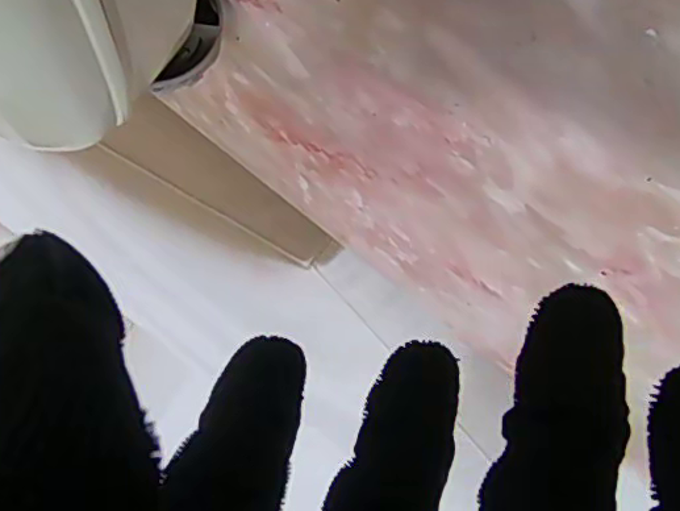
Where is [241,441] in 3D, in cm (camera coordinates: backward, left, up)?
(-12.5, 1.8, -3.3)

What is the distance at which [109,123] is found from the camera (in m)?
0.257

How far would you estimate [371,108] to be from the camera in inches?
11.44

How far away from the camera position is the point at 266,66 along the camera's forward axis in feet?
1.047

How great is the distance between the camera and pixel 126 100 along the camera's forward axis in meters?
0.247

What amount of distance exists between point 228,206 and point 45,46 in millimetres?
319

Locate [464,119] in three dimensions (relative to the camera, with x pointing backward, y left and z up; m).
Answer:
(-0.257, -0.042, 0.047)

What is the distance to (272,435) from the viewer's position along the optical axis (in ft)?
0.428

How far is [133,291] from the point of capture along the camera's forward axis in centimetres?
48.6

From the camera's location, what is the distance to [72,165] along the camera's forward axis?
480 millimetres

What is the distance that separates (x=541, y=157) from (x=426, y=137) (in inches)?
1.99

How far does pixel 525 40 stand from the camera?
8.14 inches

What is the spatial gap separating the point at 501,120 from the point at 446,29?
37mm

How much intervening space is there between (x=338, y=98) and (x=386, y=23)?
65mm

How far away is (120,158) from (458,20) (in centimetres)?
32.9

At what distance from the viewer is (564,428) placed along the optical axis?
0.114 meters

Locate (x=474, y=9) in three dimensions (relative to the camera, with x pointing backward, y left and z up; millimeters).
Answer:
(-209, -37, 69)
